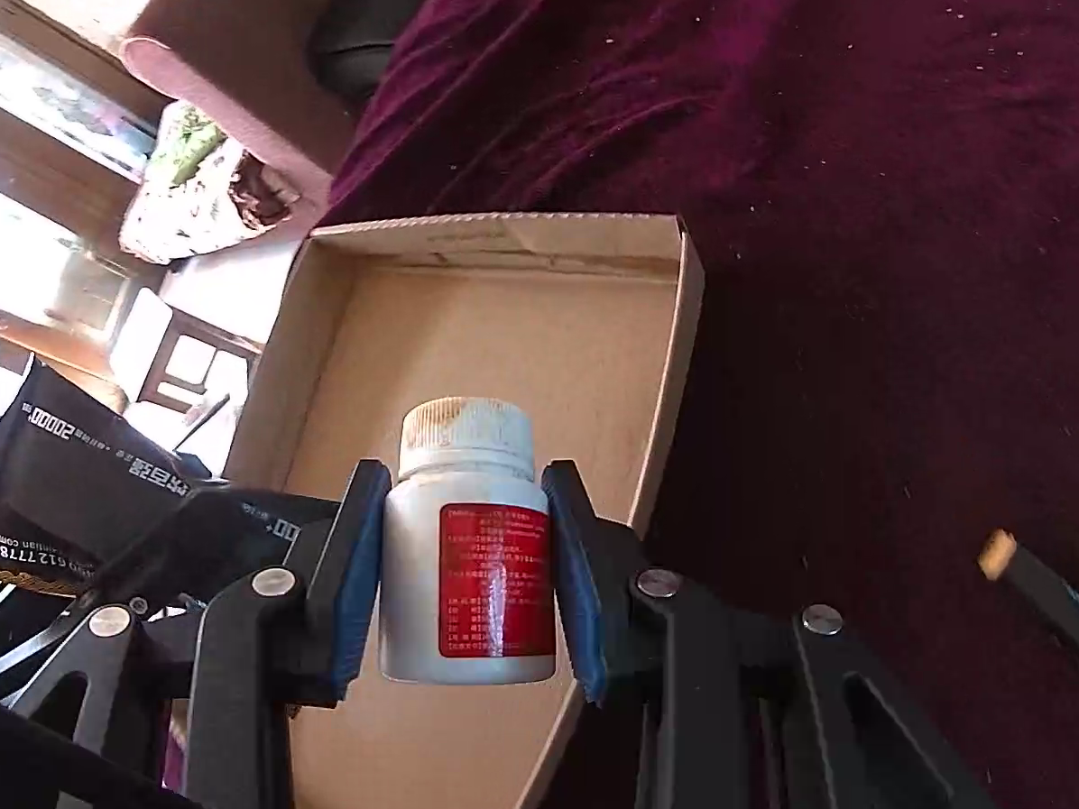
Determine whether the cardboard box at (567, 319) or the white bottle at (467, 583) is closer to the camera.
The white bottle is nearer.
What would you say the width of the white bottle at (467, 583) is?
I'd put it at 3 cm.
